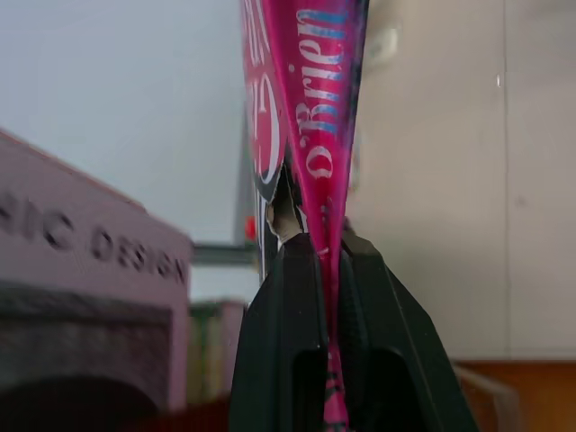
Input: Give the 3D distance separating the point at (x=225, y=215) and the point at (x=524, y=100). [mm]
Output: 583 mm
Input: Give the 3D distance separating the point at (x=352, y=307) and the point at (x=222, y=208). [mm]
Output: 721 mm
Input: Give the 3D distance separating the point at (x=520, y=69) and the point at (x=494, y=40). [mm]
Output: 46 mm
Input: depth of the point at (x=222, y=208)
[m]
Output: 0.770 m
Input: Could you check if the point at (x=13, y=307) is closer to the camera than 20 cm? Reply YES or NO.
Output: YES
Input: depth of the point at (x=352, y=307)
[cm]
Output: 6.7 cm
